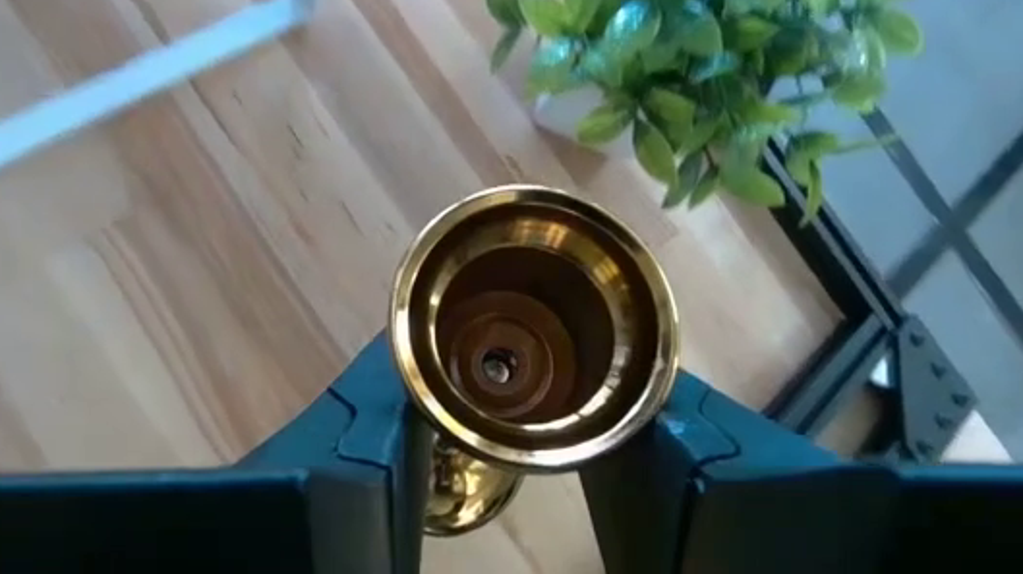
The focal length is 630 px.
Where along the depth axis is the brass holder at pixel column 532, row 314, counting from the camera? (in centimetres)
I'd say 9.1 centimetres.
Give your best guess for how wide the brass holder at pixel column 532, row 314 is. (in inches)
Something like 1.3 inches.
